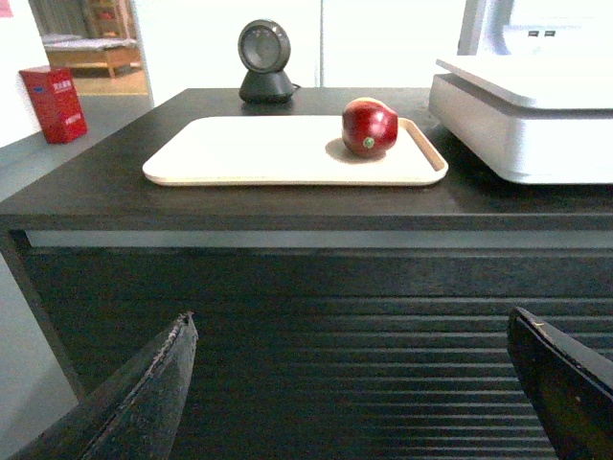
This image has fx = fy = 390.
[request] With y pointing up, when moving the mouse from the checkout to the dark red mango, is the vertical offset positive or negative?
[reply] positive
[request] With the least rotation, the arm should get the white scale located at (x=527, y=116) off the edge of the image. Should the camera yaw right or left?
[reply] left
